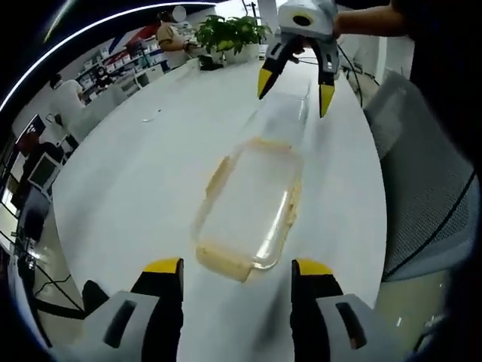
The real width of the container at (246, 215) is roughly 12 cm.
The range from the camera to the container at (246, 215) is 19 cm.
